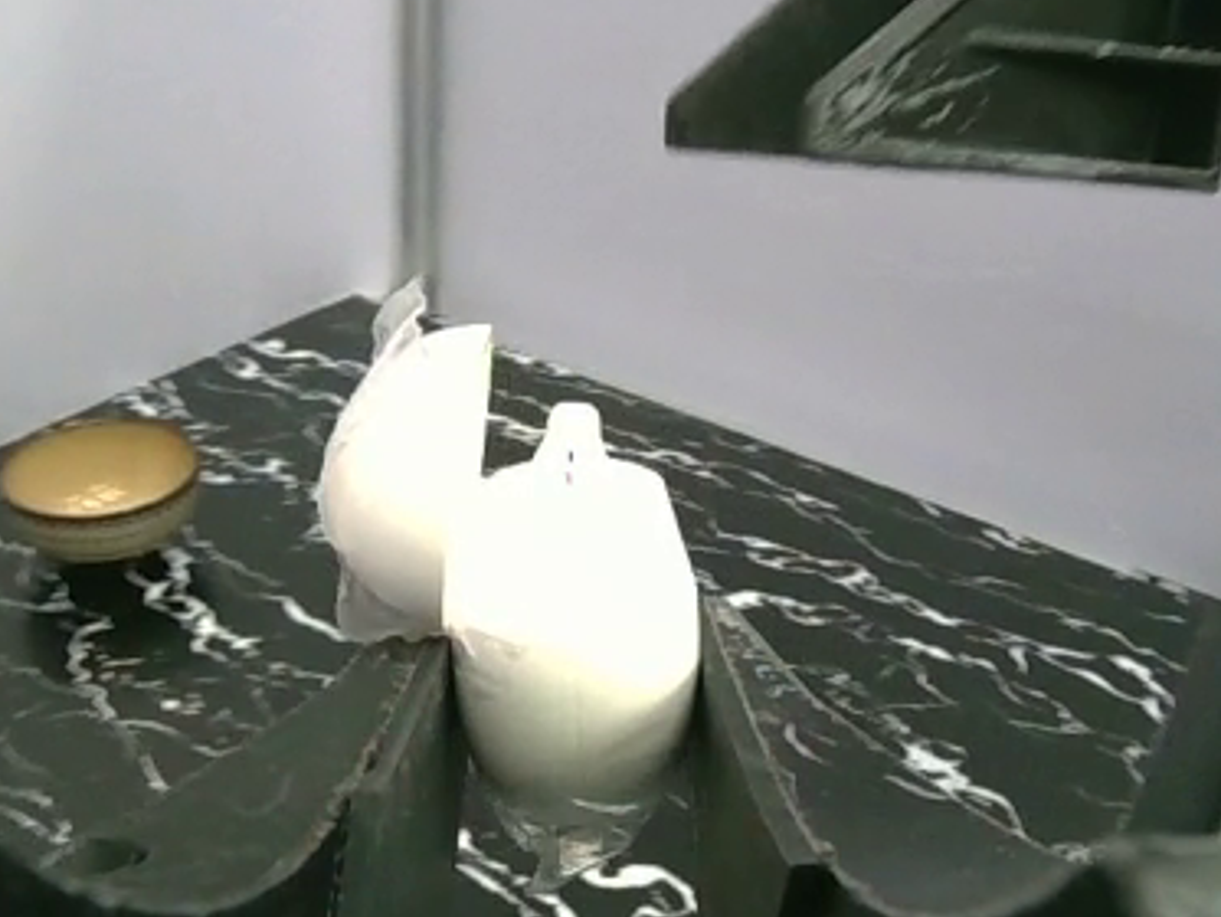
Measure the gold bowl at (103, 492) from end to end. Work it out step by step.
True span ≈ 10.3 cm
Edges: (1, 491), (194, 491)
Span in the image = 194 - 1 = 193 px
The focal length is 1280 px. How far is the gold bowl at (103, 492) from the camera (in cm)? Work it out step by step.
Depth = focal length * true span / span in the image = 1280 * 10.3 / 193 = 68.3 cm
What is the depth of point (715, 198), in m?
0.944
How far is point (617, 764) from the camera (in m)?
0.117
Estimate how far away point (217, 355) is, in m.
0.973
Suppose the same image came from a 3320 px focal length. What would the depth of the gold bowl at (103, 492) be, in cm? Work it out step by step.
Depth = focal length * true span / span in the image = 3320 * 10.3 / 193 = 177.2 cm
